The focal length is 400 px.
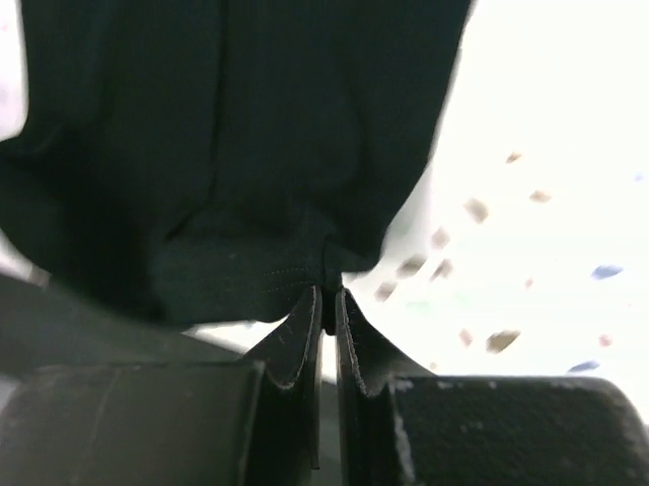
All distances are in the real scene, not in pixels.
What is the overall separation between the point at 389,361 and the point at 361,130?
0.15m

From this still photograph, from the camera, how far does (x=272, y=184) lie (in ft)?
0.74

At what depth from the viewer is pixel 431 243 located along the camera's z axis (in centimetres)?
22.0

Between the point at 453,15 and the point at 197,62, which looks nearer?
the point at 453,15

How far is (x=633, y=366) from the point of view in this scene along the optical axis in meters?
0.21

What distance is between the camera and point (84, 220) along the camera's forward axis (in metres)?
0.24

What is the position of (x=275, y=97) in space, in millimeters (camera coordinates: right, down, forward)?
(-30, -80, 210)

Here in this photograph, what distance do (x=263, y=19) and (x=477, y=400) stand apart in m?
0.21

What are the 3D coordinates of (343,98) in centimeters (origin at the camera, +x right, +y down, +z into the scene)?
(0.5, -7.7, 20.4)

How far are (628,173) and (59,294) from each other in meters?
0.38

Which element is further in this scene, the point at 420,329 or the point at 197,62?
the point at 420,329

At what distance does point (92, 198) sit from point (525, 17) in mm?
253

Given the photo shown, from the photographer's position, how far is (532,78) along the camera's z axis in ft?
0.60

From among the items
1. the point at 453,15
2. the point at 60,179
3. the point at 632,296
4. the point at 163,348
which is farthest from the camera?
the point at 163,348

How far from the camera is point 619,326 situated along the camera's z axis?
0.689 feet

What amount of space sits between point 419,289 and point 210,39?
177 millimetres

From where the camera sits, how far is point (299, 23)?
0.638 ft

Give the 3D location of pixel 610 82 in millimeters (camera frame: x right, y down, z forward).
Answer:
(124, -75, 176)

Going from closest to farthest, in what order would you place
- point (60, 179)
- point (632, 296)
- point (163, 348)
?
point (632, 296) < point (60, 179) < point (163, 348)

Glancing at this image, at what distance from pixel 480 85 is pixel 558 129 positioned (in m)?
0.04

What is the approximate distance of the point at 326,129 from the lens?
0.690ft

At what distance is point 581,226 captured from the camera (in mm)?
198

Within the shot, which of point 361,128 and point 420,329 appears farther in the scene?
point 420,329
